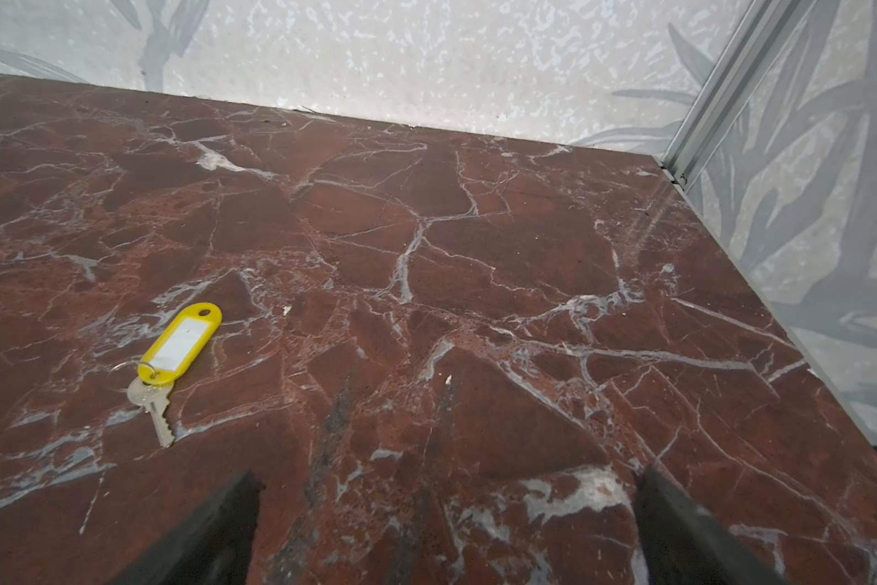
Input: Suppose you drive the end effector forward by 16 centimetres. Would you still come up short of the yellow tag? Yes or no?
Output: no
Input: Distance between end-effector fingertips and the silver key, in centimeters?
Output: 16 centimetres
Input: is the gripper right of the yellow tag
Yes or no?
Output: yes
